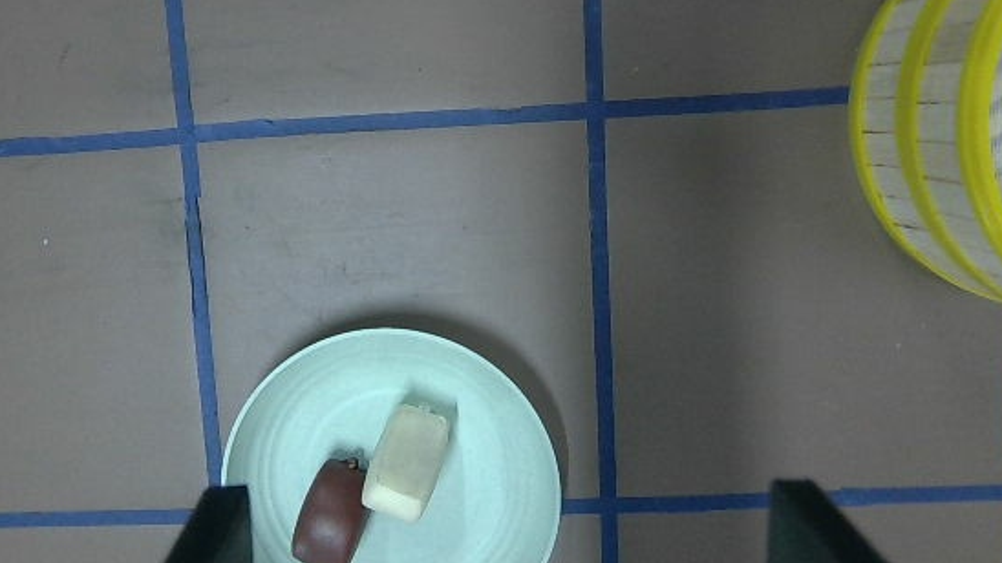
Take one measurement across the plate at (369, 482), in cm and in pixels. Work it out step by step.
Actual span ≈ 19.5 cm
Edge pixels: (229, 482), (558, 482)
Span in pixels = 558 - 229 = 329 px
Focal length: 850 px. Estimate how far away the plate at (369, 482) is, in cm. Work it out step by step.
Distance from the camera = focal length * actual span / span in pixels = 850 * 19.5 / 329 = 50.4 cm
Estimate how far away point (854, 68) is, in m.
0.477
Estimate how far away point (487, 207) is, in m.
0.500
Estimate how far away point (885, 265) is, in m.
0.489
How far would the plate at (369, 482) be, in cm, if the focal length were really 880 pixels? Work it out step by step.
Distance from the camera = focal length * actual span / span in pixels = 880 * 19.5 / 329 = 52.2 cm
